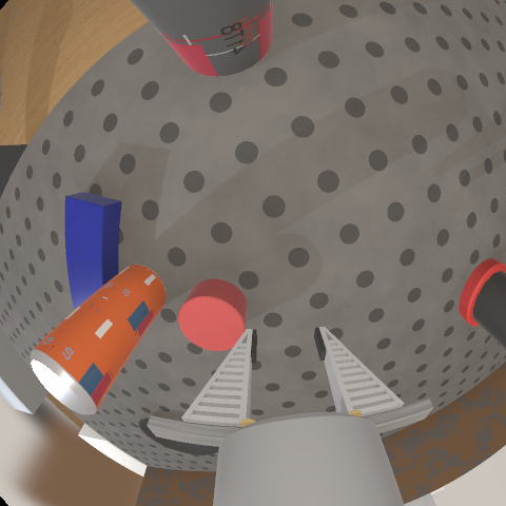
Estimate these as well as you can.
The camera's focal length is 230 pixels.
Q1. Could you estimate how far the box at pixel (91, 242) is from the fingertips of the gripper, in metres?
A1. about 0.175 m

Q2. For alignment with the can at pixel (213, 32), how should the TCP move across and up or down in its own frame, in metres?
A2. left by 0.038 m, then up by 0.168 m

Q3. Left or right of the claw is the cylinder at pixel (214, 315)?
A3. left

Q4. how far to the can at pixel (98, 338) from the fingertips
Answer in metres.
A4. about 0.114 m

Q5. Must the jaws be moved left so they line up with pixel (393, 127)? (Y/N)
A5. N

